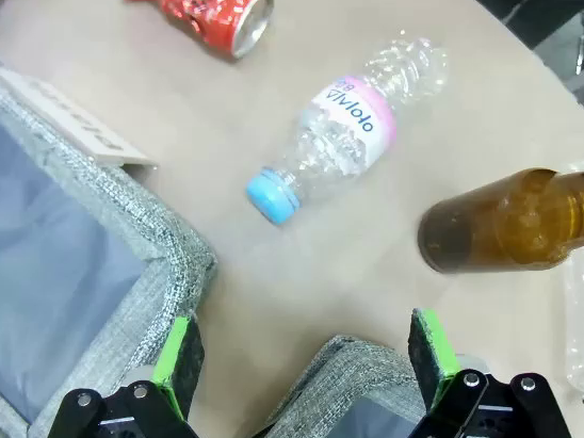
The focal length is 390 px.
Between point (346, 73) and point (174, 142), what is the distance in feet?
0.452

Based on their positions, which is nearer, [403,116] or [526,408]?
[526,408]

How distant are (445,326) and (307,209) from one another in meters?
0.135

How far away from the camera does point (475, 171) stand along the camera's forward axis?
0.927 feet

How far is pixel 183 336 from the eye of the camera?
0.413ft

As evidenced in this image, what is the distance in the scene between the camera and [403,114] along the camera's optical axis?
0.920 feet

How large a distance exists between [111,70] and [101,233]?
0.124 meters

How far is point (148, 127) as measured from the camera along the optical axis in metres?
0.254

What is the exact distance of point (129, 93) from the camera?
0.835ft

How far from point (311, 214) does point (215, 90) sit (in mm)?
112

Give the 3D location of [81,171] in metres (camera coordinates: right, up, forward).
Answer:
(-0.089, 0.020, 0.147)

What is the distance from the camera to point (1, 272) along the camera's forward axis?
0.219 meters

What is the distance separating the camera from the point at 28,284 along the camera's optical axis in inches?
8.69

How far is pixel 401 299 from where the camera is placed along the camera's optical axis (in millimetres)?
262

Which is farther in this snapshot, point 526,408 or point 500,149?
point 500,149

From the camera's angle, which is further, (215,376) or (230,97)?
(230,97)

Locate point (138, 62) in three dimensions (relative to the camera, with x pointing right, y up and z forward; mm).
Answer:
(-115, 117, 258)
